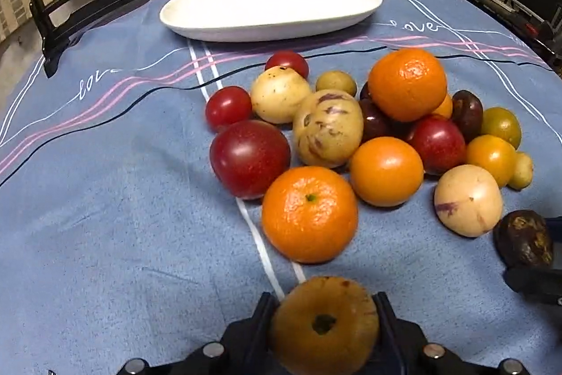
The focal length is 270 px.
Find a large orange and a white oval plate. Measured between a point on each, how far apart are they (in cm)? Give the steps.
Large orange: at (309, 214), depth ≈ 11.0 cm
White oval plate: at (272, 3), depth ≈ 24.8 cm
Difference across the image ≈ 27.7 cm
Depth difference = 24.8 - 11.0 = 13.8 cm
Straight-line distance = √(difference across the image² + depth difference²) = √(27.7² + 13.8²) = 30.9 cm
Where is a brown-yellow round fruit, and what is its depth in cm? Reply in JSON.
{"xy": [323, 332], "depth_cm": 9.4}
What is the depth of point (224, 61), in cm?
18.9
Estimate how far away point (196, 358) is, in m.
0.069
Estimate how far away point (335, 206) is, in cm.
11.2
